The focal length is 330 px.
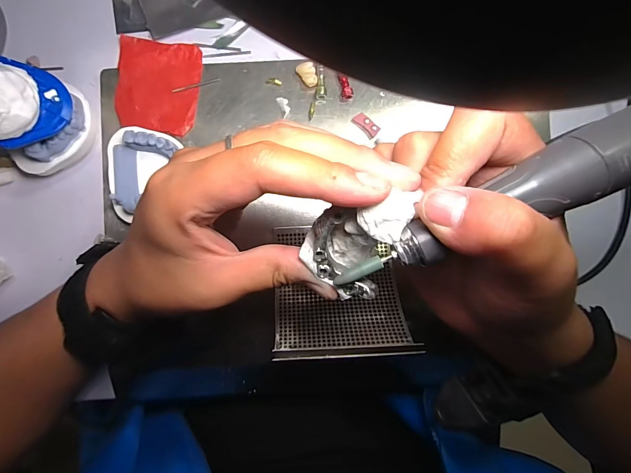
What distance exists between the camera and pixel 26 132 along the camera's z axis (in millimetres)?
229

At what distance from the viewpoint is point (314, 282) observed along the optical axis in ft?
0.51

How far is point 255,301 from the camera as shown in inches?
11.30

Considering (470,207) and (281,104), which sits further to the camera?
(281,104)

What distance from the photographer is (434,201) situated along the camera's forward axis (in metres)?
0.13

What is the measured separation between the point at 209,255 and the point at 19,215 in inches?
9.82

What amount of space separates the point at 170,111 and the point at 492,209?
279 millimetres

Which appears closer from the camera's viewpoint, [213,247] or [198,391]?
[213,247]

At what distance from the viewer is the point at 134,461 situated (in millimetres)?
261

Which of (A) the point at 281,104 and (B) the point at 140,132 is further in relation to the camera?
(A) the point at 281,104

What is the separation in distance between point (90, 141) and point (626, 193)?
46.6 centimetres

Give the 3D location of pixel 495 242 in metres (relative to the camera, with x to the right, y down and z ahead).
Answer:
(0.060, 0.002, 0.116)

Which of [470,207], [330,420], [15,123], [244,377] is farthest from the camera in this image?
[330,420]

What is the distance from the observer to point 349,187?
126 millimetres

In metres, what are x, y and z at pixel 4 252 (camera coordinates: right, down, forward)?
(-0.280, 0.015, 0.284)

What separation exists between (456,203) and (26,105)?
281mm

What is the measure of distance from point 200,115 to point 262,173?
0.673 feet

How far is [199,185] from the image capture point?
0.430 feet

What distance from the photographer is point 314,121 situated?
29.9 cm

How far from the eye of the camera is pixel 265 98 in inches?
11.80

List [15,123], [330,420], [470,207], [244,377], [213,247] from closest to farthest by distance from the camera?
[470,207] < [213,247] < [15,123] < [244,377] < [330,420]

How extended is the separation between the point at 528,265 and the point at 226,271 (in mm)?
124

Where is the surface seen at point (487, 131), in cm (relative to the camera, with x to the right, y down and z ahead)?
(6.4, -3.9, 13.0)
